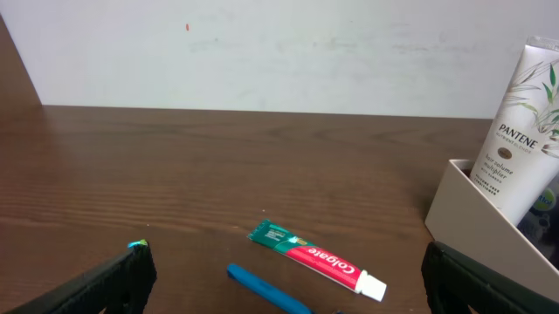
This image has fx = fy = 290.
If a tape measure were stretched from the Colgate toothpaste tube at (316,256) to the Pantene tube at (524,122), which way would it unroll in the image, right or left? right
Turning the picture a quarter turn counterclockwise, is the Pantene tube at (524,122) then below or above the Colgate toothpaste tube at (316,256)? above
